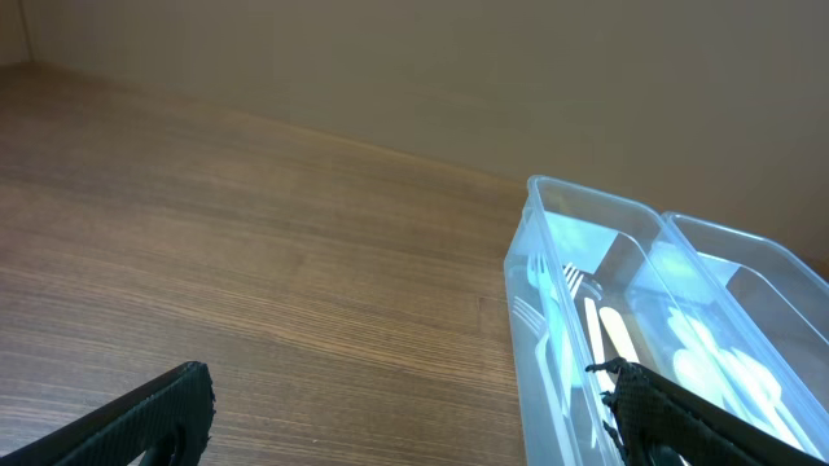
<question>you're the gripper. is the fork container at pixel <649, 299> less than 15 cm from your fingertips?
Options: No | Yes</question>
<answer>No</answer>
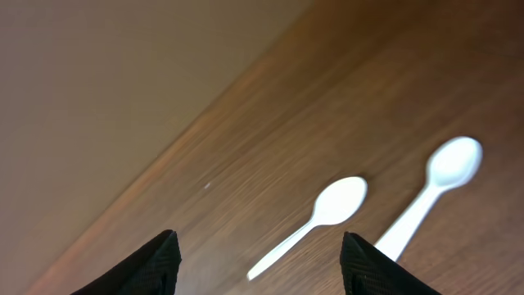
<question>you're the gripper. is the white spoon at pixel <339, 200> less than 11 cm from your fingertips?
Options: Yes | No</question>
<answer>No</answer>
